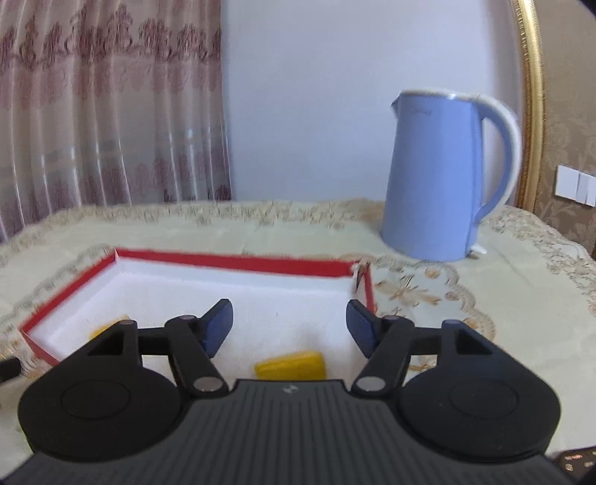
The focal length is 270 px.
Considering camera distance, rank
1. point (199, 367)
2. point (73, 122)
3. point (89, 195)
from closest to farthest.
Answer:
1. point (199, 367)
2. point (73, 122)
3. point (89, 195)

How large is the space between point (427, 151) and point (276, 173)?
3.099 ft

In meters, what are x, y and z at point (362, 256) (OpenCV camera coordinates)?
(0.098, 0.027, 0.364)

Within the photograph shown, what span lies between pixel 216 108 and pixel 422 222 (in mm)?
1168

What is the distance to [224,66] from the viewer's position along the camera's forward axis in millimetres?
1127

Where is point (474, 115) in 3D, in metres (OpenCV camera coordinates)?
(0.235, -0.154, 0.272)

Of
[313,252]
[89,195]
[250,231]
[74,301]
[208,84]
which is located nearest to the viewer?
[74,301]

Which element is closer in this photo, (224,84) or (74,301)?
(74,301)

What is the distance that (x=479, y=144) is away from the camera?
0.287 metres

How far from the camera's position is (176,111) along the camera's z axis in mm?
1058

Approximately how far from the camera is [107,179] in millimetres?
884

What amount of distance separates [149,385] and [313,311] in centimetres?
21.6

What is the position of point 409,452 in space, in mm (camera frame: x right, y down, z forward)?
(21, 38, 35)

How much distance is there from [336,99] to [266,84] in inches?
12.96

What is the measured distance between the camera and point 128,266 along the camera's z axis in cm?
32.2

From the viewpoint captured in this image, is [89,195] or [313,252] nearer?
[313,252]

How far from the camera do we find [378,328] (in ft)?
0.297

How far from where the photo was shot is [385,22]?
71.7 centimetres

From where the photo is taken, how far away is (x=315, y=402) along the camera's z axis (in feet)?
0.167

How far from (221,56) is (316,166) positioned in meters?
0.727

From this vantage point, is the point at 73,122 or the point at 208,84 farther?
the point at 208,84

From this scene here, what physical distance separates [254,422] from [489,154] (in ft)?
3.132

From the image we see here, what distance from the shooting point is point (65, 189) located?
0.725 m
